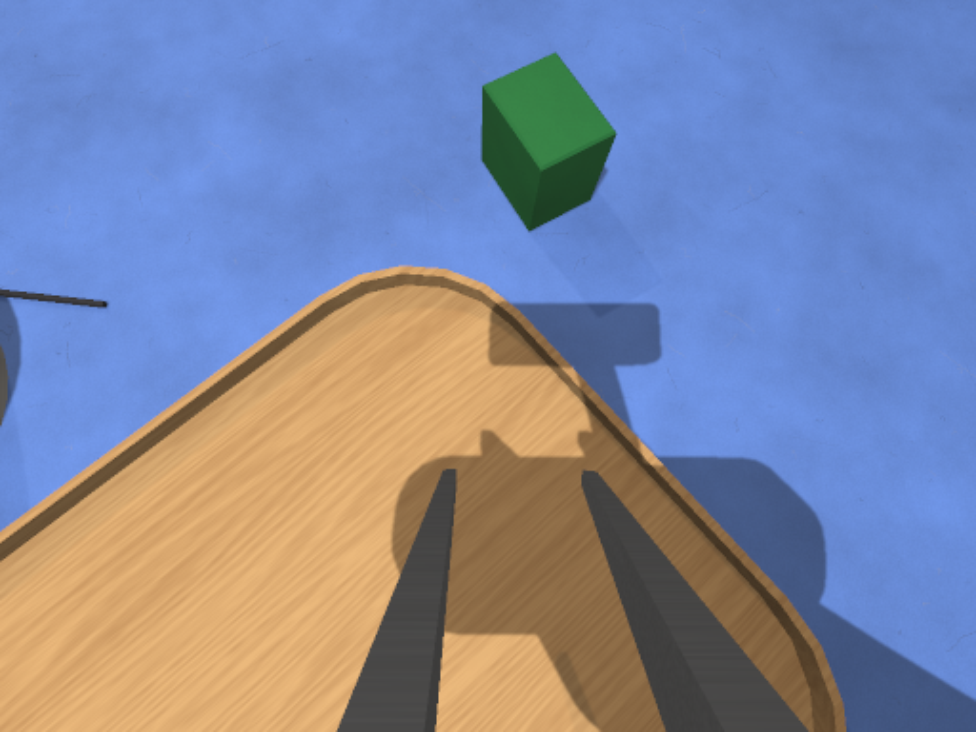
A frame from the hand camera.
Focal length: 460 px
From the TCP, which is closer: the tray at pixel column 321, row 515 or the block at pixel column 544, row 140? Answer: the tray
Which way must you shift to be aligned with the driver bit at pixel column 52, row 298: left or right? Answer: left
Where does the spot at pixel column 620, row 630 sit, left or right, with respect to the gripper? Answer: right
